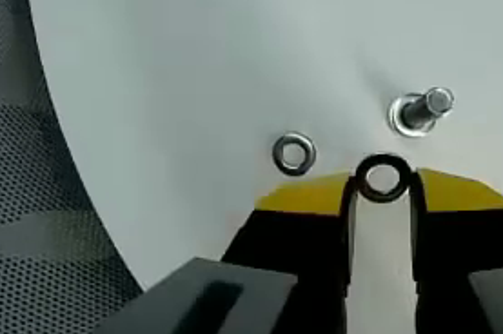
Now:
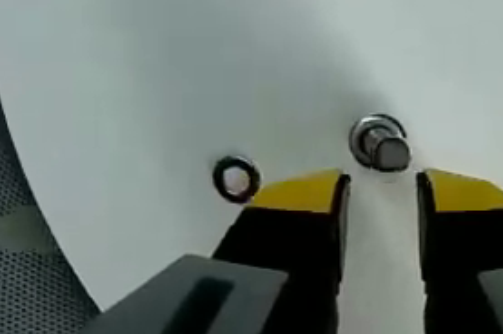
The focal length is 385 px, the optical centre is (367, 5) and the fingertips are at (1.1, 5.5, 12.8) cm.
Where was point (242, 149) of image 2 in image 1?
[297, 128]
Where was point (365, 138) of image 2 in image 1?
[409, 123]
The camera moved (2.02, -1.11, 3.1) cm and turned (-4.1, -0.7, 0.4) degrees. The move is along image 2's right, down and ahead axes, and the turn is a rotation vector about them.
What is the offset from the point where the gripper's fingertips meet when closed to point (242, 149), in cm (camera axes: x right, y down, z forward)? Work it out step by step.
Same point in image 1: (297, 128)
Lens distortion: too large to triangulate
Depth ≈ 13.9 cm
Right of the camera ≈ -5.0 cm
Down from the camera ≈ 5.7 cm
Offset = (right, down, depth) − fingertips = (-5.0, 5.7, 13.9) − (1.1, 5.5, 12.8) = (-6.1, 0.2, 1.1) cm
Between the fingers? no
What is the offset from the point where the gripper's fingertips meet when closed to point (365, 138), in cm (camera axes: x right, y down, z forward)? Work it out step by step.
Same point in image 1: (409, 123)
Lens distortion: small
With the camera's turn undone = (409, 123) rotated by (4.1, 0.7, -0.4) degrees = (414, 93)
Shift in x = 414 − 365 = 49 px
Pixels from centre = 414 − 367 = 47 px
Depth = (focal length × move right − pixels from centre × move ahead) / shift = (385 × 2.02 − 47 × 3.1) / 49 = (777.7 − 145.7) / 49 = 632 / 49 = 12.9 cm
Right of the camera ≈ -0.1 cm
Down from the camera ≈ 4.7 cm
Offset = (right, down, depth) − fingertips = (-0.1, 4.7, 12.9) − (1.1, 5.5, 12.8) = (-1.2, -0.8, 0.1) cm
Between the fingers? yes
